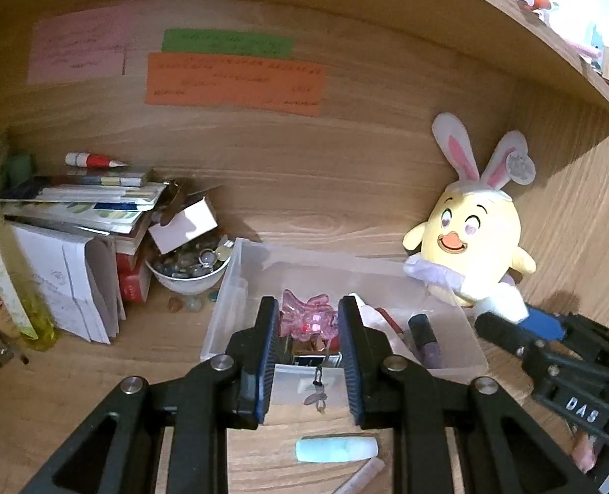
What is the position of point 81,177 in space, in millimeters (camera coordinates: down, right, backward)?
(-75, -253, -266)

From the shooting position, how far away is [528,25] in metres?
0.111

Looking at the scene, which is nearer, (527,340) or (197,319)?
(527,340)

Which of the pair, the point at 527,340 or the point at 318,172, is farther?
the point at 318,172

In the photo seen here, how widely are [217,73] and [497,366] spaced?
19.88 inches

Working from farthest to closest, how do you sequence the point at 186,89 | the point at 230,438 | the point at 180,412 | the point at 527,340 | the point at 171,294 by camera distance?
the point at 171,294 > the point at 186,89 > the point at 230,438 > the point at 527,340 > the point at 180,412

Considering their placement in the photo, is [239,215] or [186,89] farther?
[239,215]

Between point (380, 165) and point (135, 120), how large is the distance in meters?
0.326

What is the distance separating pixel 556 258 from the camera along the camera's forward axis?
31.5 cm

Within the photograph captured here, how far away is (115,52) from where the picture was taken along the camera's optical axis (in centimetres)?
23.5

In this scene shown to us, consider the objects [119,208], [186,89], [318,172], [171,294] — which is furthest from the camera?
[318,172]

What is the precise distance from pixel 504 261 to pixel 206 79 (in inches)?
17.08

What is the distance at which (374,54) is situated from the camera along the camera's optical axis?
0.306 m

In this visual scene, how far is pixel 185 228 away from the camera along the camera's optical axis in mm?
306

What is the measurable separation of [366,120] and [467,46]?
167 mm

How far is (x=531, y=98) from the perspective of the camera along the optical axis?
32.4 cm

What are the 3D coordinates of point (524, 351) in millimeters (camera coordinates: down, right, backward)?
(64, 128, -134)

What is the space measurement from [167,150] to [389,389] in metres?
0.348

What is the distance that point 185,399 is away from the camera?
61 millimetres

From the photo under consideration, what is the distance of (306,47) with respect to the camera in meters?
0.289

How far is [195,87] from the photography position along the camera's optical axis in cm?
28.8

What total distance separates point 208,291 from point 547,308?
47.2 cm

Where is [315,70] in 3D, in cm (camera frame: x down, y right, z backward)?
(-20.5, 1.2, -30.7)
